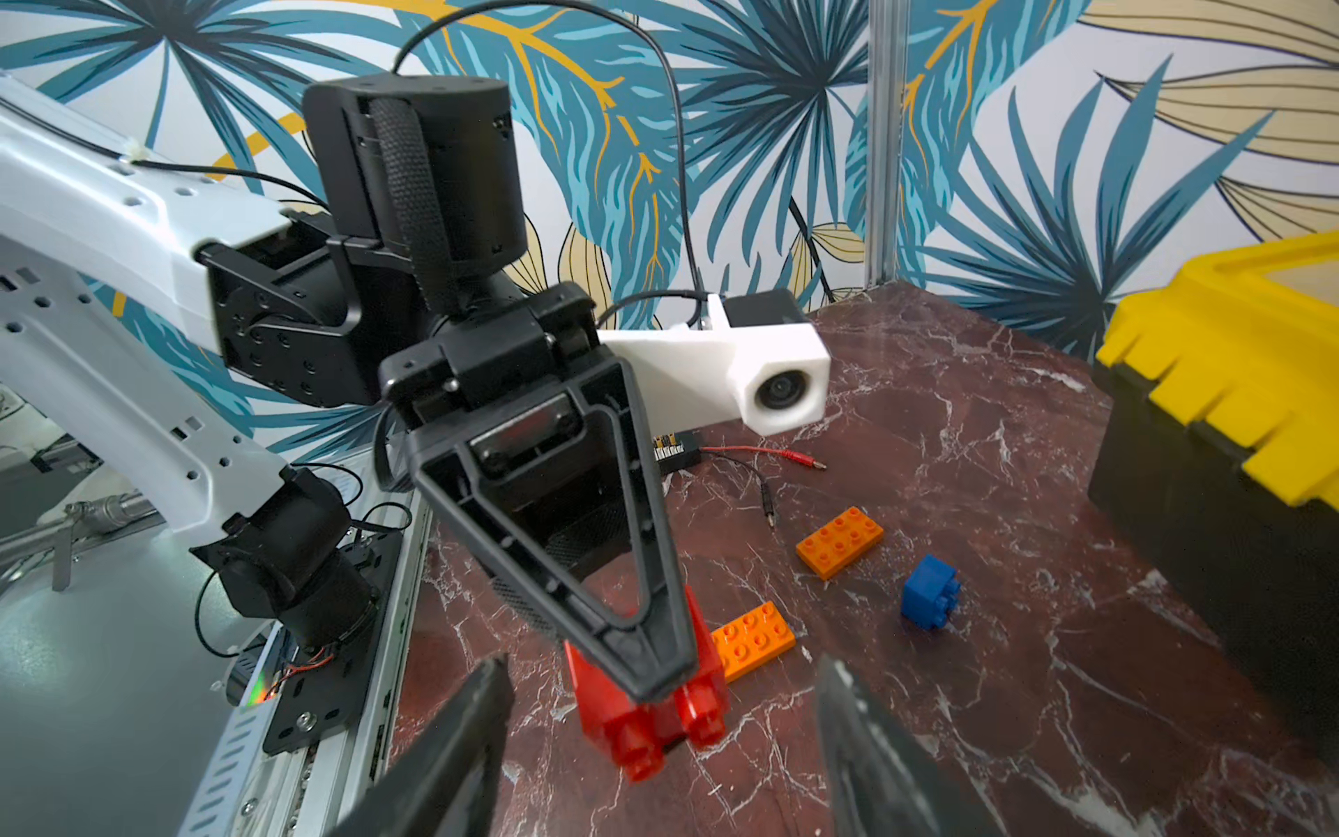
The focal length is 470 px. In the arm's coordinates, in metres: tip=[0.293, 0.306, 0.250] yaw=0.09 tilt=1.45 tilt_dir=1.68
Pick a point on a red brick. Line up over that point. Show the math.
Red brick: at (649, 724)
Going straight down, the gripper lands at: (661, 679)
Offset right in the image ≈ -0.008 m
Offset up in the image ≈ 0.005 m (as if seen from straight overhead; perspective puts the point's pixel below the landing spot)
Image right, in the arm's axes = (cos(yaw), sin(yaw)) = (cos(0.09), sin(0.09)) = (0.996, 0.090)
Image up, in the arm's axes = (-sin(yaw), cos(yaw)) = (-0.090, 0.996)
Move = offset right * image right + offset up * image up = -0.008 * (0.996, 0.090) + 0.005 * (-0.090, 0.996) = (-0.008, 0.004) m
New position = tip + move = (0.293, 0.306) + (-0.008, 0.004) = (0.285, 0.310) m
Distance to move = sqrt((-0.008)^2 + 0.004^2) = 0.009 m
Lined up to begin with (within 0.02 m)? 0.009 < 0.02, so yes
